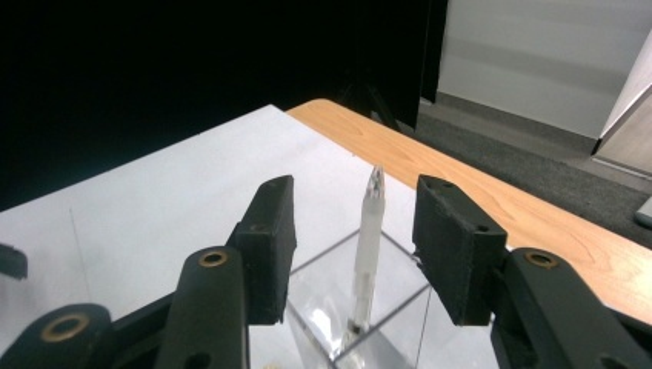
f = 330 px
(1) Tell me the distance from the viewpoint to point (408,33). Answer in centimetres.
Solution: 117.1
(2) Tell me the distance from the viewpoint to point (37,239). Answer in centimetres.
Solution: 33.8
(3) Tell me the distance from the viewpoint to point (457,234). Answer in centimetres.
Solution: 7.8
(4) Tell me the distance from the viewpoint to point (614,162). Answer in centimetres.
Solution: 127.5
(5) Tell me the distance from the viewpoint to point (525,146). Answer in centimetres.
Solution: 142.2
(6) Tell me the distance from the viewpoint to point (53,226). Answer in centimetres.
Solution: 35.1
